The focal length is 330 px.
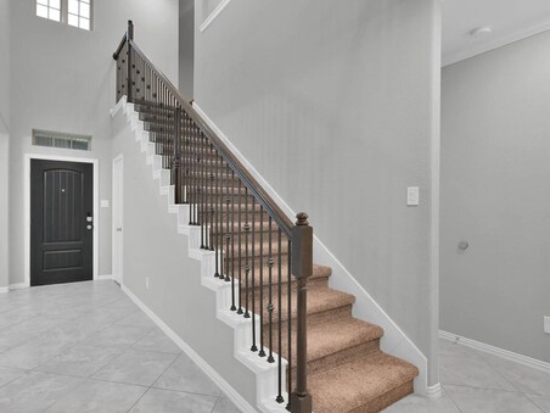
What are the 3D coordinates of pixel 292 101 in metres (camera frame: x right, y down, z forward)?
(0.17, -1.08, 3.48)

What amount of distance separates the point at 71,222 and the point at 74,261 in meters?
0.66

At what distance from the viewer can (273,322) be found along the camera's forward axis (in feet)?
7.49

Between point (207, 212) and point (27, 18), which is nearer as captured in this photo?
point (207, 212)

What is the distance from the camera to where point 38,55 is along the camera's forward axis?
5267 mm

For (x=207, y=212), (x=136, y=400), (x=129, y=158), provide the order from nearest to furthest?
(x=136, y=400), (x=207, y=212), (x=129, y=158)

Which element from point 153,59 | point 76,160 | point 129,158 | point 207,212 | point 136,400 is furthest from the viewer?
point 153,59

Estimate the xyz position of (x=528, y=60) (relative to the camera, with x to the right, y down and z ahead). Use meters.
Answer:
(2.04, -1.18, 2.81)

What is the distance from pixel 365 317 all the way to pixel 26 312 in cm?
392

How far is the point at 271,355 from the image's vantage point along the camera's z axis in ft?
6.41

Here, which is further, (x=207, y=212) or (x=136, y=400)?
(x=207, y=212)

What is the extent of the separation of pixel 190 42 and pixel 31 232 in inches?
201

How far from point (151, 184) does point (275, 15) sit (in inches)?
91.9

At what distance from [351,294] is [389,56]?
1.87 m

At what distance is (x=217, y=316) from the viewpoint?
2.28 meters

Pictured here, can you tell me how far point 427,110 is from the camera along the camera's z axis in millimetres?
2310

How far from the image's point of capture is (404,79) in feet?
8.03

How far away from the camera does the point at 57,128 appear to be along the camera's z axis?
213 inches

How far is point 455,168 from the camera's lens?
3265 mm

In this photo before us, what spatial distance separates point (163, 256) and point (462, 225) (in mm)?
2894

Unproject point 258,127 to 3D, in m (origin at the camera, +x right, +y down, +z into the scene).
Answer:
(-0.21, -0.94, 4.00)

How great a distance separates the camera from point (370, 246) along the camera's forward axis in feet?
8.75
